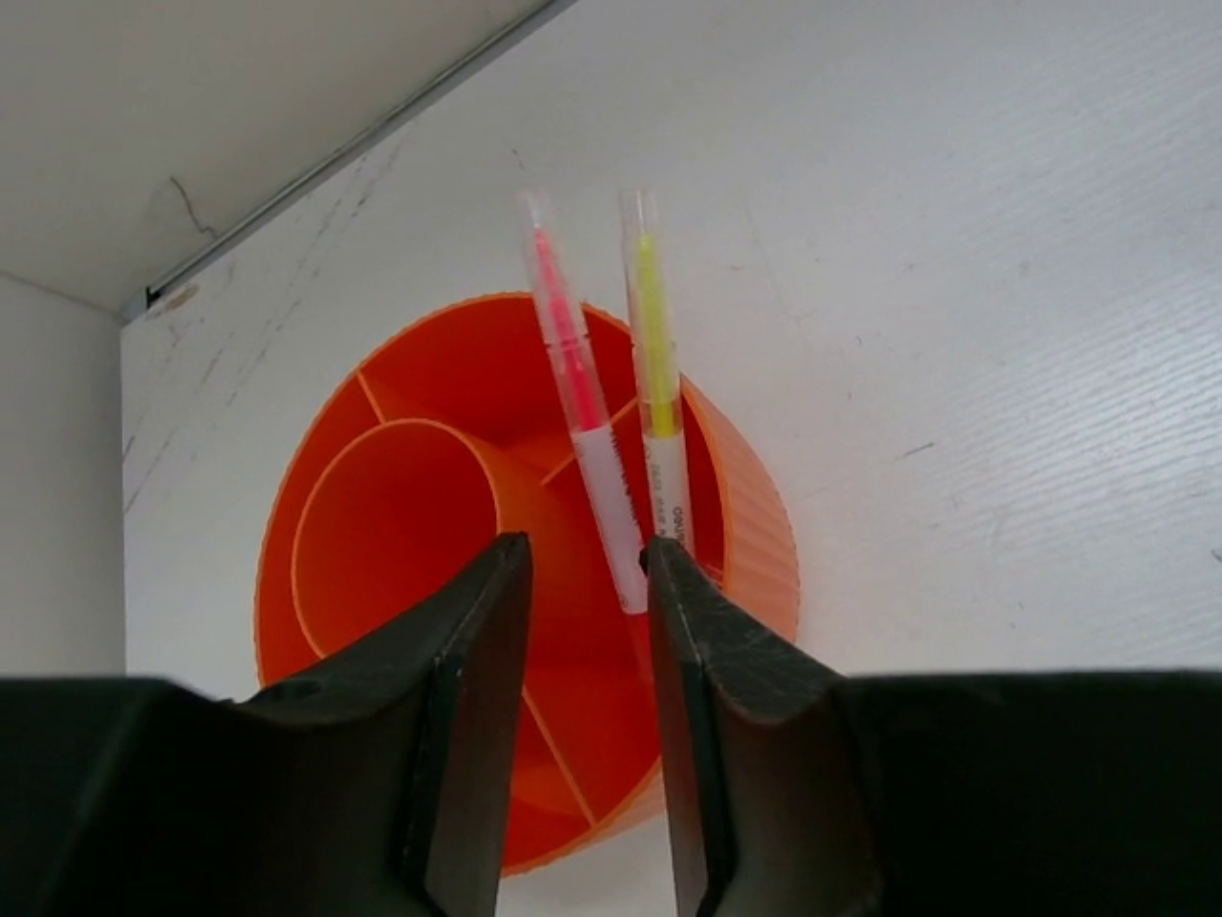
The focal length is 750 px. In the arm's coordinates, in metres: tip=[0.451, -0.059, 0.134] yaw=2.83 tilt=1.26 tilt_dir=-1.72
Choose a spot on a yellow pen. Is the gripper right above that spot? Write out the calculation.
Yellow pen: pixel (663, 469)
Going straight down, the gripper lands at: (757, 620)
Error right in the image ≈ 0.006 m, ignoring height (the point only appears left of the landing spot because of the viewpoint)
Error up in the image ≈ 0.023 m
Image right, in the arm's axes = (cos(yaw), sin(yaw)) = (cos(2.83), sin(2.83)) = (-0.952, 0.307)
Image up, in the arm's axes = (-sin(yaw), cos(yaw)) = (-0.307, -0.952)
Move = error right × image right + error up × image up = 0.006 × (-0.952, 0.307) + 0.023 × (-0.307, -0.952) = (-0.013, -0.020) m
New position = tip + move = (0.451, -0.059) + (-0.013, -0.020) = (0.438, -0.079) m
Length of the move = √((-0.013)² + (-0.020)²) = 0.024 m
Lined up (within 0.02 m)? 0.024 ≥ 0.02, so no
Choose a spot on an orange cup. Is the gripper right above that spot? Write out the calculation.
Orange cup: pixel (440, 449)
Going straight down, the gripper lands at: (757, 620)
Error right in the image ≈ -0.043 m
Error up in the image ≈ 0.030 m
Image right, in the arm's axes = (cos(yaw), sin(yaw)) = (cos(2.83), sin(2.83)) = (-0.952, 0.307)
Image up, in the arm's axes = (-sin(yaw), cos(yaw)) = (-0.307, -0.952)
Move = error right × image right + error up × image up = -0.043 × (-0.952, 0.307) + 0.030 × (-0.307, -0.952) = (0.032, -0.042) m
New position = tip + move = (0.451, -0.059) + (0.032, -0.042) = (0.483, -0.101) m
Length of the move = √(0.032² + (-0.042)²) = 0.053 m
Lined up (within 0.02 m)? 0.053 ≥ 0.02, so no
